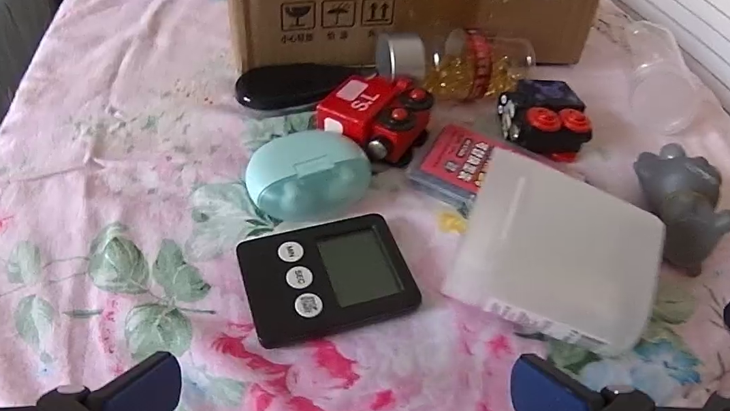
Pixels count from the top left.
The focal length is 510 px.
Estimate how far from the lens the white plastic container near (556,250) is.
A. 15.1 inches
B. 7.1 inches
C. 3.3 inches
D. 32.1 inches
B.

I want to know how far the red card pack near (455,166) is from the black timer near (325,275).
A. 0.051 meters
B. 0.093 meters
B.

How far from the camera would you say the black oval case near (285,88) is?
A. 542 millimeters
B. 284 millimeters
B.

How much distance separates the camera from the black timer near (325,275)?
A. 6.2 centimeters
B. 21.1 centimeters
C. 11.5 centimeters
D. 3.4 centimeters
B.

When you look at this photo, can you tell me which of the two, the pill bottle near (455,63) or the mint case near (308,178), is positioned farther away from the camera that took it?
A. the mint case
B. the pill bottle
B.

